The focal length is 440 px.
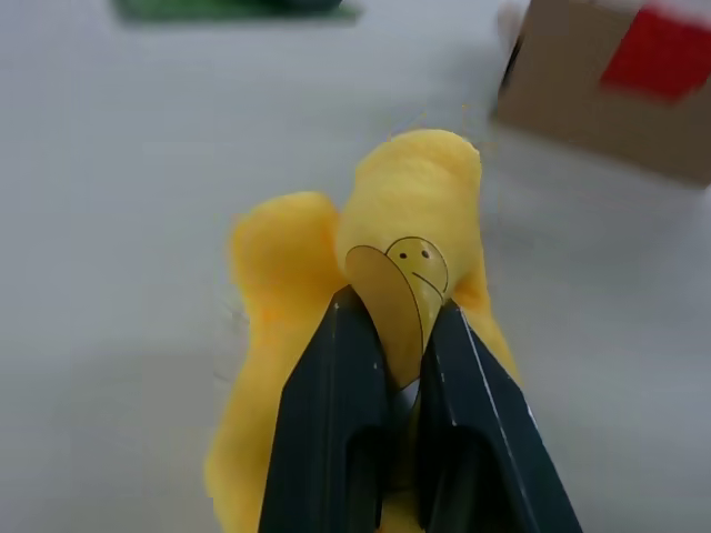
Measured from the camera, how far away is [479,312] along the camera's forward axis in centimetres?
9.4

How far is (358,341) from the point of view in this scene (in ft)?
0.213

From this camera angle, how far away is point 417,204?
81 millimetres

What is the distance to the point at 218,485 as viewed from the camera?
0.284ft

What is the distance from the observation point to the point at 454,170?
0.325ft

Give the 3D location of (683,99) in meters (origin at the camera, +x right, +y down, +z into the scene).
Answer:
(0.195, -0.101, 0.253)

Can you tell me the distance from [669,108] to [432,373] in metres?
0.289

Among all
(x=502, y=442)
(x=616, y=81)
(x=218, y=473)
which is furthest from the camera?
(x=616, y=81)

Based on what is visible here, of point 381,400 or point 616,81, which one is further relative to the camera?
point 616,81

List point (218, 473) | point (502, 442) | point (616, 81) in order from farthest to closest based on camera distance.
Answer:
point (616, 81)
point (218, 473)
point (502, 442)

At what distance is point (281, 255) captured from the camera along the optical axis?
0.105 meters

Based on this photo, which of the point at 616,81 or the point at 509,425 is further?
the point at 616,81

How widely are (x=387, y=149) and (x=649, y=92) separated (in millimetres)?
238

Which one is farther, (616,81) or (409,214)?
(616,81)

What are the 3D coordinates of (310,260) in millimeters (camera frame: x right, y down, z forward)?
(-11, -2, 103)

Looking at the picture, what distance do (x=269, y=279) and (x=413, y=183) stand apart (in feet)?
0.140

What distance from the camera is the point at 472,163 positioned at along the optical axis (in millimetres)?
109

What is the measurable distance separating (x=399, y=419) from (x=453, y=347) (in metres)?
0.014

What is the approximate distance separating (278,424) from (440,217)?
46 mm

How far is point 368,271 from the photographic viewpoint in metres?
0.074

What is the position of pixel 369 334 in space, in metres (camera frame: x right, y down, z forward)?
(0.002, 0.010, 0.066)

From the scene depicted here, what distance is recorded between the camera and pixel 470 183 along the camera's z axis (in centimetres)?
10.3
